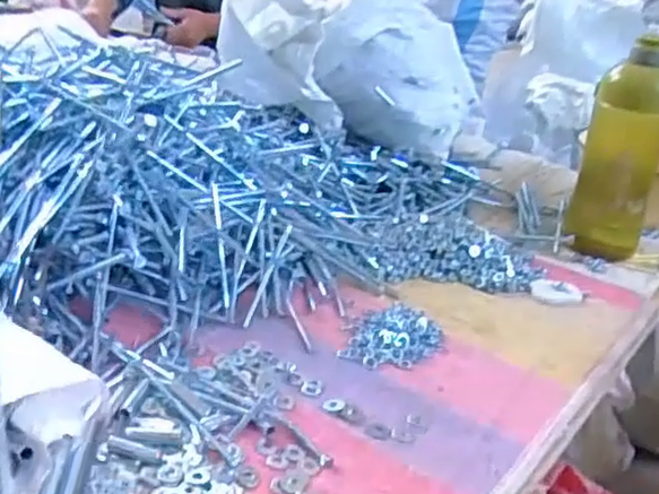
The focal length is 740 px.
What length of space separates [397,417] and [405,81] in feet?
1.971

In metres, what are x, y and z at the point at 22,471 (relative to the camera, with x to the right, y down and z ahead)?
(-0.150, 0.110, 0.357)

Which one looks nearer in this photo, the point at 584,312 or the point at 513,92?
the point at 584,312

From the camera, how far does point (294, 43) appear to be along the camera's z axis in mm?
1099

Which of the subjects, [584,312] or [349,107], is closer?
[584,312]

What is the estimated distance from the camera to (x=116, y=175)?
30.18 inches

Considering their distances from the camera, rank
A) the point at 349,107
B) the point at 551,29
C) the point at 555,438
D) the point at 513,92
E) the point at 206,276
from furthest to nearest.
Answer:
the point at 551,29, the point at 513,92, the point at 349,107, the point at 206,276, the point at 555,438

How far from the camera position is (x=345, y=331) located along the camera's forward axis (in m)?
0.758

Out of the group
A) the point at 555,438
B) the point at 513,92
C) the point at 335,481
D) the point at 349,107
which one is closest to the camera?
the point at 335,481

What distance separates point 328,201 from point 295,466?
448 mm

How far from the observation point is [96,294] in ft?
2.395

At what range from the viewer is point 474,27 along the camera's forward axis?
1645 millimetres

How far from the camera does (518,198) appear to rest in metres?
1.089

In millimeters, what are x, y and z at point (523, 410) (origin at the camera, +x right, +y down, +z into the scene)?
(176, 149, 669)

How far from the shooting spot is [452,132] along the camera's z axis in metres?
1.102

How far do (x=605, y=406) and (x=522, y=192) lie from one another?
34.0cm

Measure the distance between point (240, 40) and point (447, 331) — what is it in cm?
49.0

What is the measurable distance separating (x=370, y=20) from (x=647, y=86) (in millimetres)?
411

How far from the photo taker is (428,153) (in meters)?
1.097

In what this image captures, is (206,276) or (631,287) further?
(631,287)

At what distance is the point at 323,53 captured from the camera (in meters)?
1.084

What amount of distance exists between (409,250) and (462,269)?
0.068m

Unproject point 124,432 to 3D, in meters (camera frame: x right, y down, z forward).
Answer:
(-0.166, 0.151, 0.597)
